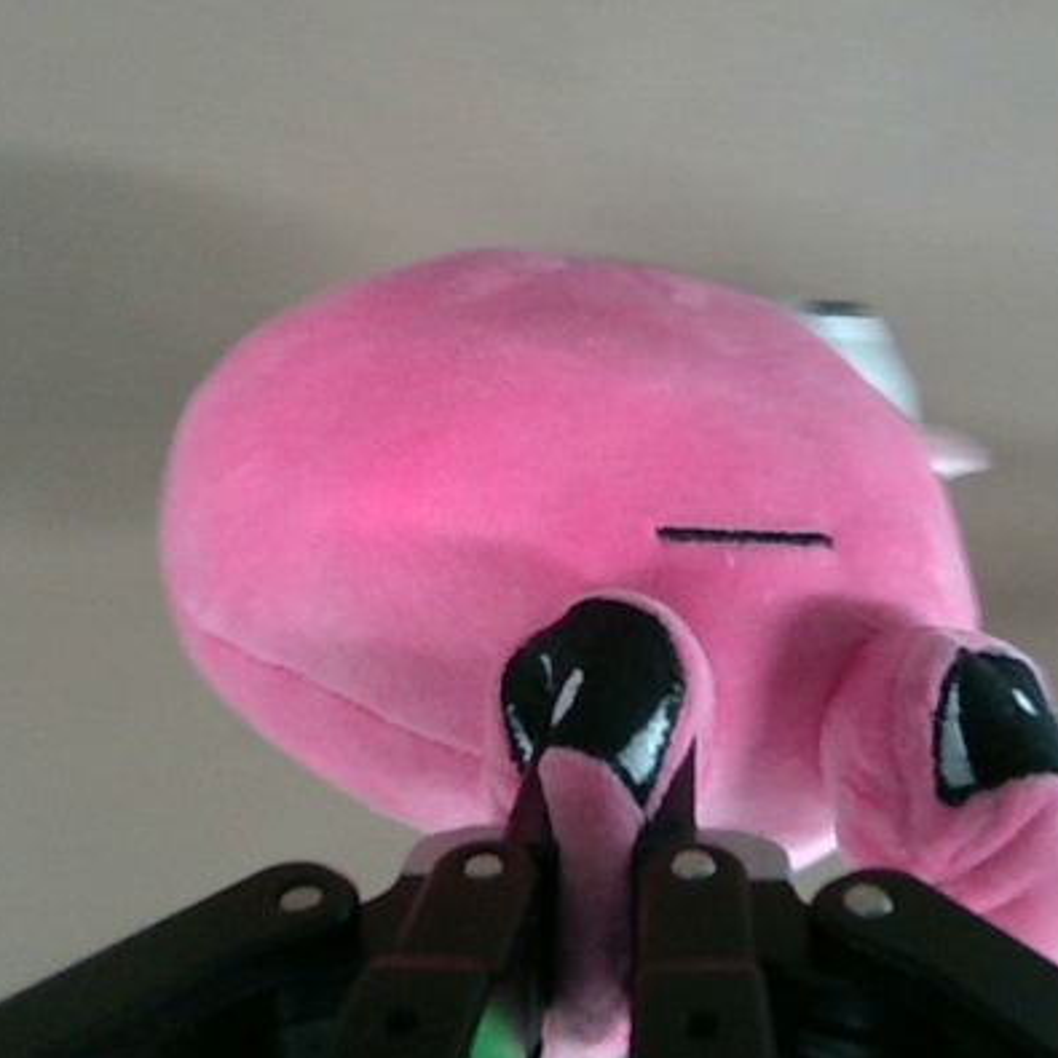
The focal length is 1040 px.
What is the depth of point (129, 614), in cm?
51.8
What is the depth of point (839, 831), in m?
0.16
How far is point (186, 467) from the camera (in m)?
0.20
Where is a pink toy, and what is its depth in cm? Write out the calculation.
Position in the image: (577, 518)
Edges: (355, 792), (947, 508)
Size in pixels = √((947 − 355)² + (792 − 508)²) = 657 px
Physical size ≈ 12.3 cm
Distance from the camera = focal length × physical size / size in pixels = 1040 × 12.3 / 657 = 19.5 cm
